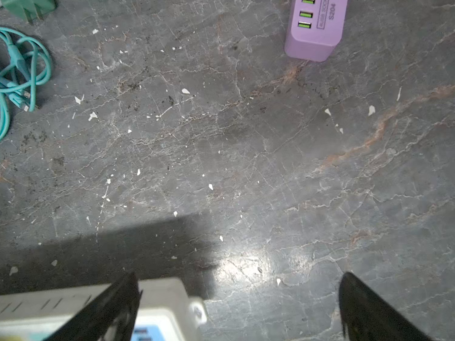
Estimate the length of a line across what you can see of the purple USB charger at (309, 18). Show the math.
Real size ≈ 5.0 cm
Edge pixels: (290, 15), (343, 24)
Apparent size = √((343 − 290)² + (24 − 15)²) = 54 px
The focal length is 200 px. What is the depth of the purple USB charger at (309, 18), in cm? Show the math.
Depth = focal length × real size ÷ apparent size = 200 × 5.0 ÷ 54 = 18.5 cm
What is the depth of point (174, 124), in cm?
23.2
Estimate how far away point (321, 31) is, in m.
0.192
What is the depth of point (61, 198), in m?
0.239
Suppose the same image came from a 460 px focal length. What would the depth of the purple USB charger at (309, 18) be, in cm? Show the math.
Depth = focal length × real size ÷ apparent size = 460 × 5.0 ÷ 54 = 42.6 cm
